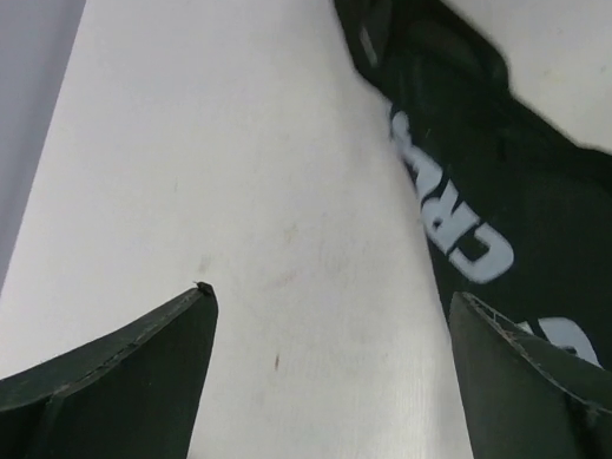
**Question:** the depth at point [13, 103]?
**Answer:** I'd estimate 669mm.

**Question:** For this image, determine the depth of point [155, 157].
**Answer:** Approximately 604mm.

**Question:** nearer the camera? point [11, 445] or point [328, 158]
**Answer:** Point [11, 445] is closest.

